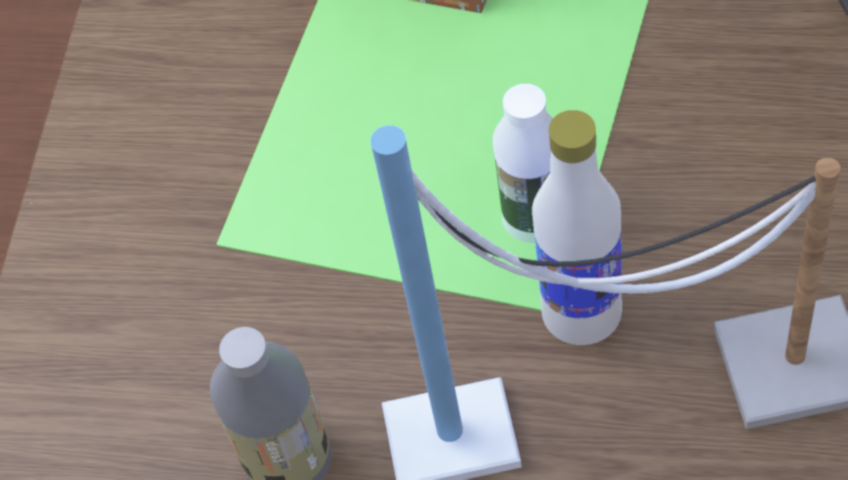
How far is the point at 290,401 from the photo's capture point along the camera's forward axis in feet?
3.57

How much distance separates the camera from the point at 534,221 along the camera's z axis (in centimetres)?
112.3

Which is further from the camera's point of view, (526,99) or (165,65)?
(165,65)

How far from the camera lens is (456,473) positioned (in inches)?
45.94

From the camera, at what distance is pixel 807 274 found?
1078mm

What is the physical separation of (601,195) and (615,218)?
0.03m

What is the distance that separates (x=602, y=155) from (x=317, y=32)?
27.7 cm

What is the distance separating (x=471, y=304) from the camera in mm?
1255

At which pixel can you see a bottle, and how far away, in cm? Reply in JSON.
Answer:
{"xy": [269, 409], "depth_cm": 108.3}

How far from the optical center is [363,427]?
120.9 cm

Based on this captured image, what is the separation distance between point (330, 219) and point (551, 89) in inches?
8.40

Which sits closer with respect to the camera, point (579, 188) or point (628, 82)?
point (579, 188)

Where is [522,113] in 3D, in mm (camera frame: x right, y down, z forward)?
(69, -89, 1159)

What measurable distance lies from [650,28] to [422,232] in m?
0.49

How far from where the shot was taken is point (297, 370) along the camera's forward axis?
1100mm

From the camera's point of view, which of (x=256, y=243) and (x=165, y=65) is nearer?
(x=256, y=243)

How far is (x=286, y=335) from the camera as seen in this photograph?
4.127 feet

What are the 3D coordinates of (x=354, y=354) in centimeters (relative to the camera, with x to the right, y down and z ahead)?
(-5.2, 8.6, 124.3)
